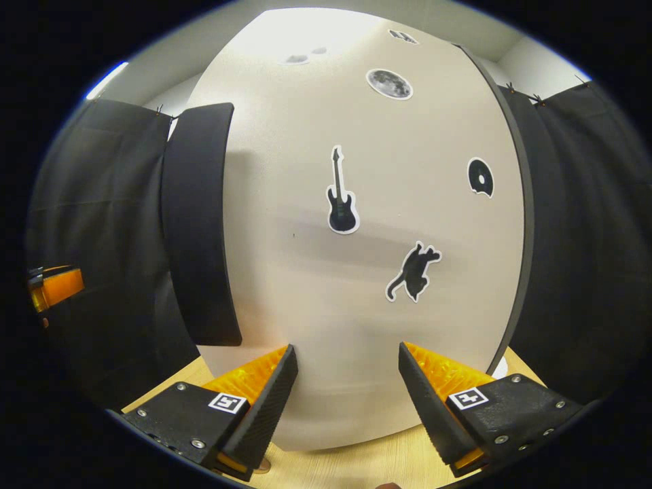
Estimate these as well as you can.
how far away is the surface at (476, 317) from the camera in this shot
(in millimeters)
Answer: It's roughly 175mm from the lens.
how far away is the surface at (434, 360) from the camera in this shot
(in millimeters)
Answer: It's roughly 106mm from the lens.
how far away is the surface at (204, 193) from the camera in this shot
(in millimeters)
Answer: It's roughly 106mm from the lens.
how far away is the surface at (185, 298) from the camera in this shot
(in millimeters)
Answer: It's roughly 112mm from the lens.
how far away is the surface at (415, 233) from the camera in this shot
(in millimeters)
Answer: It's roughly 150mm from the lens.
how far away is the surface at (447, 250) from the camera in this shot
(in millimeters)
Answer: It's roughly 156mm from the lens.
